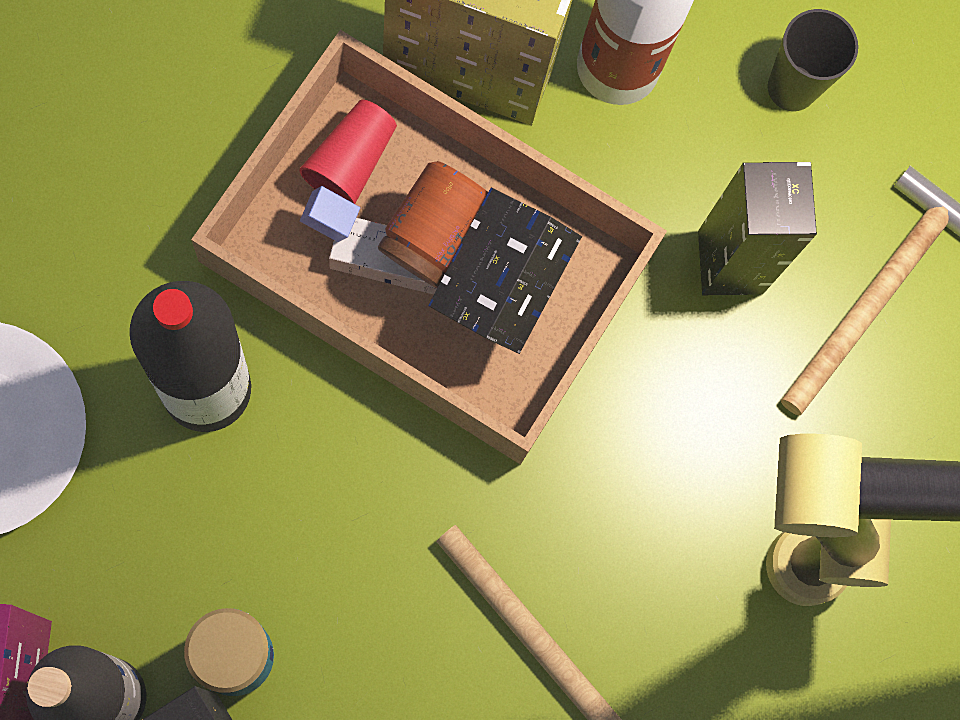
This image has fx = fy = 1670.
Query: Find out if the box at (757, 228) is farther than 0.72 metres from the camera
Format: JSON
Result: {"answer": true}
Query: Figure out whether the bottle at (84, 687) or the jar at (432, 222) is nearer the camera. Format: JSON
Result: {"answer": "bottle"}
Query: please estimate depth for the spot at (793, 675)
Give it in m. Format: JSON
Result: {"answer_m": 1.62}
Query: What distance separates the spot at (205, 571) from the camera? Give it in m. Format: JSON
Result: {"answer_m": 1.60}
